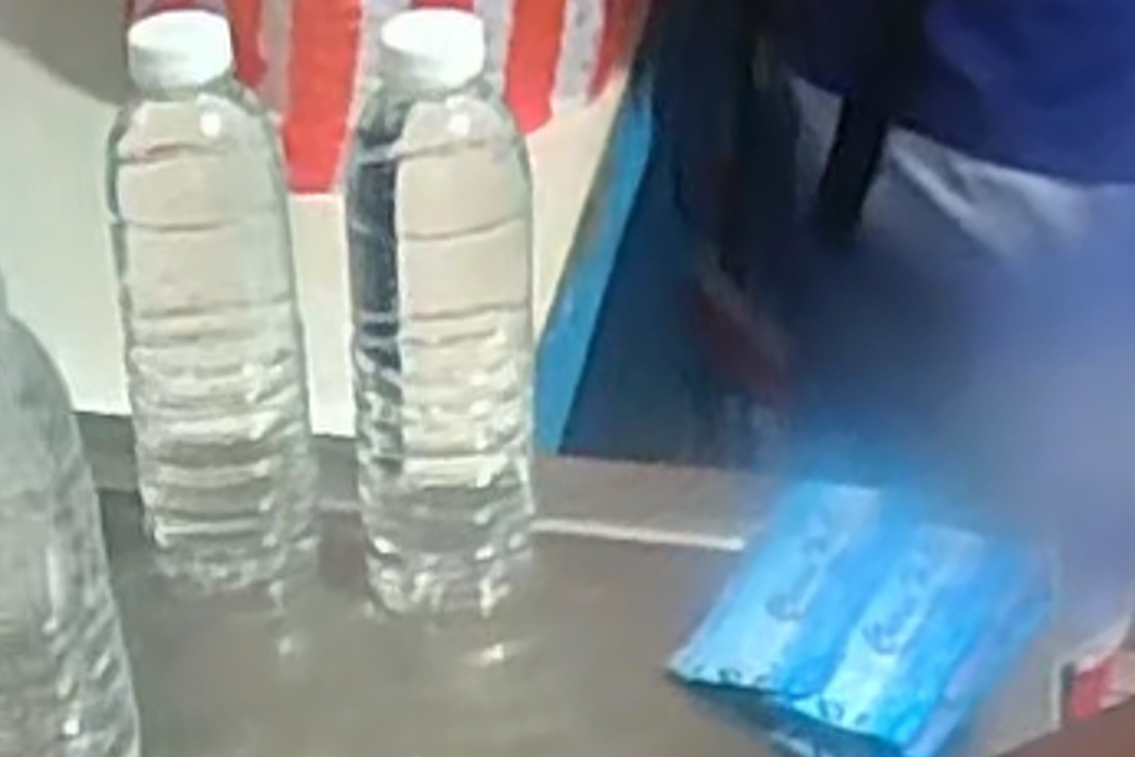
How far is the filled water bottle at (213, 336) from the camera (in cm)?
66.9
